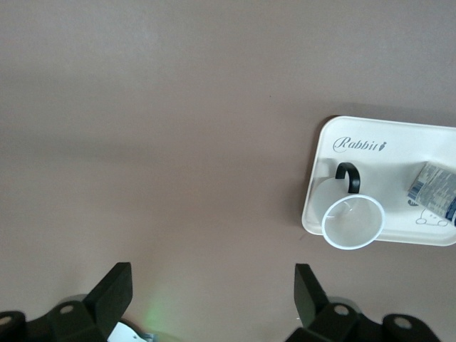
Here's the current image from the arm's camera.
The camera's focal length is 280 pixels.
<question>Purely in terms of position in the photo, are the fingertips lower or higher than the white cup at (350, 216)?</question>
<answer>Lower.</answer>
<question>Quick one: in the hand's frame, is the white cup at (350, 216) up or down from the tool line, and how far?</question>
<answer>4.3 cm down.</answer>
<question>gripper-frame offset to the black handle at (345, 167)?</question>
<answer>18.7 cm right, 4.9 cm up, 26.4 cm forward.</answer>
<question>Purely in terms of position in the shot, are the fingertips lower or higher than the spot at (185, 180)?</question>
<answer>Lower.</answer>
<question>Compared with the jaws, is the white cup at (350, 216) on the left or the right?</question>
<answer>Right.</answer>
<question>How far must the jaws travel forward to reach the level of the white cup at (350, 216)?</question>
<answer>Approximately 32.3 cm.</answer>
